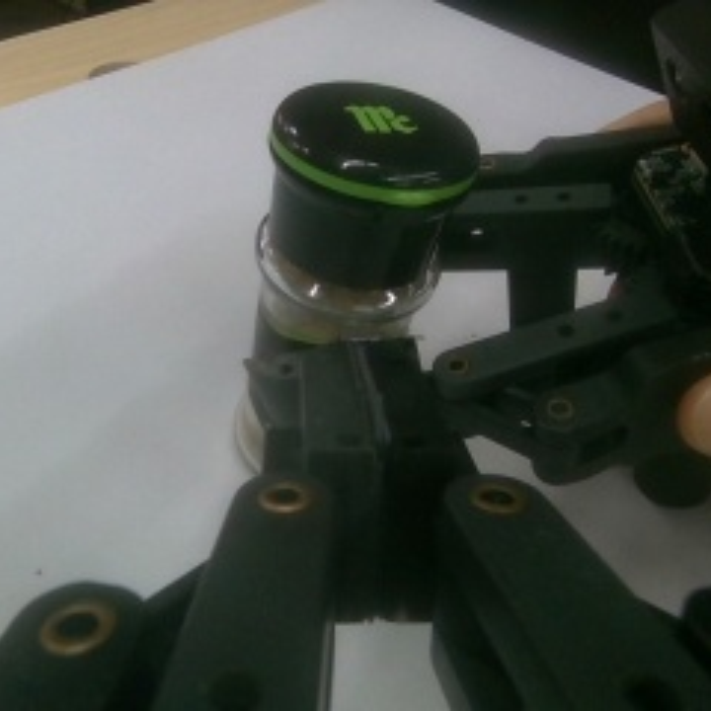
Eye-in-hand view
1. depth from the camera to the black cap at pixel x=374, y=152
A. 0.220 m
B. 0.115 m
B
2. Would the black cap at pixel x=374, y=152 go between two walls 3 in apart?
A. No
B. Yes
B
